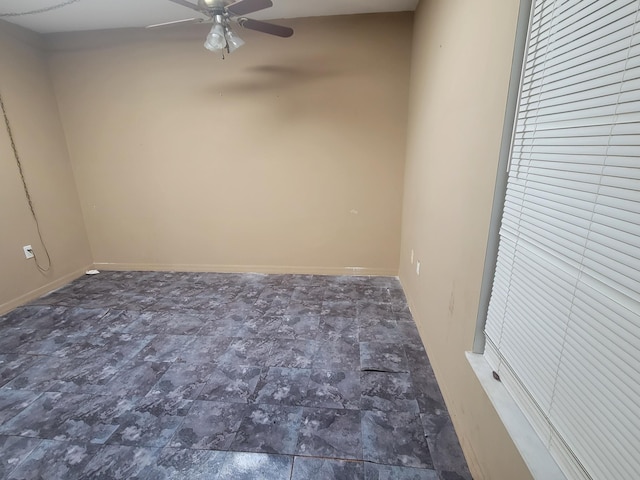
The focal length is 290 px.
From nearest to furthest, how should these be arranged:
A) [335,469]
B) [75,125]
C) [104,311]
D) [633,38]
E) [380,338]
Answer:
1. [633,38]
2. [335,469]
3. [380,338]
4. [104,311]
5. [75,125]

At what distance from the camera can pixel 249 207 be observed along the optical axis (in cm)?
323

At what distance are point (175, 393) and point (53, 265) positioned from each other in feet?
8.09

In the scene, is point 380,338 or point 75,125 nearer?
point 380,338

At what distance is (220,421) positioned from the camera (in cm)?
152

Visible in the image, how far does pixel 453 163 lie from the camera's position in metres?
1.56

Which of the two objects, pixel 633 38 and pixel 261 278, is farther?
pixel 261 278

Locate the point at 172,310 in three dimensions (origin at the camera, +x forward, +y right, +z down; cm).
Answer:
(263, -133, 64)

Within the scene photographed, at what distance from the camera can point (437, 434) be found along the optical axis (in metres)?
1.42

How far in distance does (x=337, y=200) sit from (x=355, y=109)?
91cm

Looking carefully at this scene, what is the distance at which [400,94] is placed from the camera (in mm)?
2797

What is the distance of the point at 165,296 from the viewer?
2.89 m

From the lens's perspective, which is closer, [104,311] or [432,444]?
[432,444]

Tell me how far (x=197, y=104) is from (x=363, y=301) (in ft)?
8.48

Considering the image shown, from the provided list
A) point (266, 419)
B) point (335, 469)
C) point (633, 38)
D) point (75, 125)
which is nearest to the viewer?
point (633, 38)

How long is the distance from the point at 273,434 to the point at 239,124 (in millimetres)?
2729

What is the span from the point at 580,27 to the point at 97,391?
2645mm

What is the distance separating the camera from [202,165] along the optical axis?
3.15m

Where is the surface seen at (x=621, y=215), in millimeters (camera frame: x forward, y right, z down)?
(631, 651, -53)

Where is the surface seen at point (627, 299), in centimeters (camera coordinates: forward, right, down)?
(62, 65, 13)

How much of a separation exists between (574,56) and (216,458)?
6.40ft

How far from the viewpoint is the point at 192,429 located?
147 centimetres

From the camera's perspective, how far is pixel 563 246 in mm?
804
